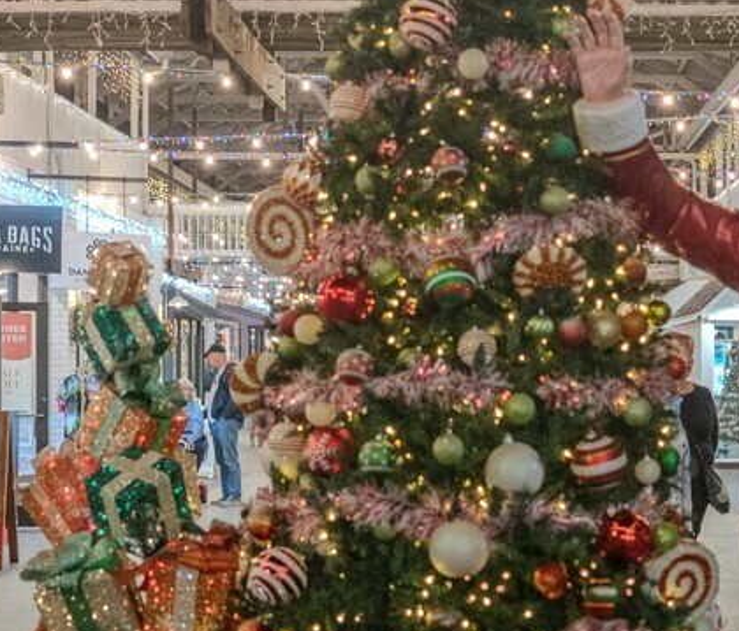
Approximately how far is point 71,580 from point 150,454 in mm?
454

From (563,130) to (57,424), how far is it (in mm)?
19093

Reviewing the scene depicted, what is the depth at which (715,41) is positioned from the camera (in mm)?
9676

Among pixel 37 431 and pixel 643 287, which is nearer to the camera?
pixel 643 287

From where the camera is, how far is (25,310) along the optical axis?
17.6 meters

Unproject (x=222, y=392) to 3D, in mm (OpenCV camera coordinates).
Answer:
(-1420, 763, 16973)

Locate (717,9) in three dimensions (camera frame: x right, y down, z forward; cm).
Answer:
(191, -169, 929)

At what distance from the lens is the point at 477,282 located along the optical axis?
4.99m

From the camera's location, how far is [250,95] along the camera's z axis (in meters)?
10.5

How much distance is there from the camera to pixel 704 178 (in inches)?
1137

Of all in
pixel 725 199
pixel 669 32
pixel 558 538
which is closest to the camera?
pixel 558 538

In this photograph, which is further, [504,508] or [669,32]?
[669,32]

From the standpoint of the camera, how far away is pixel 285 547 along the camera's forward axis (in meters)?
5.06

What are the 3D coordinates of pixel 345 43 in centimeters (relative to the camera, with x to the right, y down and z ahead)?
(-7, -85, 542)

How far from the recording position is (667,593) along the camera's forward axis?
4.84 metres

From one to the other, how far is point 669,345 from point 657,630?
858 mm

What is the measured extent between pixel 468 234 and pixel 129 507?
4.28 ft

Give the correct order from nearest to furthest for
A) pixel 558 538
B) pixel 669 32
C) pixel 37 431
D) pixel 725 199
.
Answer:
pixel 558 538, pixel 669 32, pixel 37 431, pixel 725 199

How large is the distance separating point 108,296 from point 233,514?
12592 millimetres

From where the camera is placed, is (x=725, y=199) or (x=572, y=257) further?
(x=725, y=199)

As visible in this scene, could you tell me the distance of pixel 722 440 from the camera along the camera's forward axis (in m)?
26.4

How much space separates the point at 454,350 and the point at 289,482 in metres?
0.65

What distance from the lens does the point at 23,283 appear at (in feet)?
74.6
